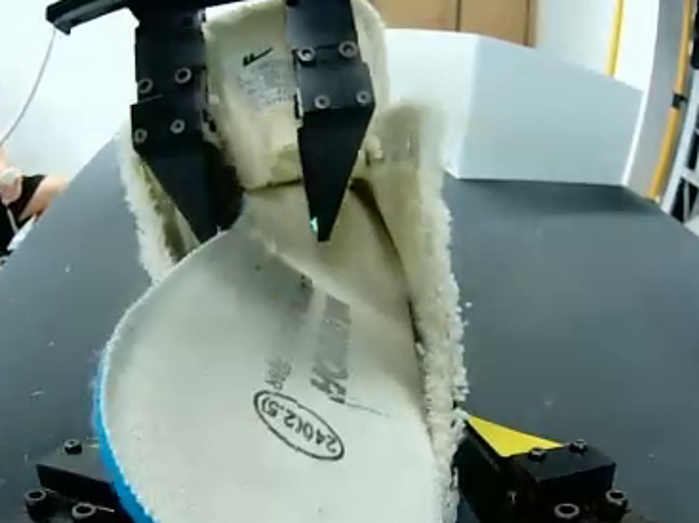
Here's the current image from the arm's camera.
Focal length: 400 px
Which lies at a shorter distance from the camera: the insole at pixel (273, 440) or the point at (59, 14)?
The insole at pixel (273, 440).
Tell me if the point at (200, 8) is nearer to the camera than 0.24 m. Answer yes or no.
Yes.
What's the front-to-back distance from the point at (317, 318) to the point at (602, 37), relative to the camera?
0.990 m.
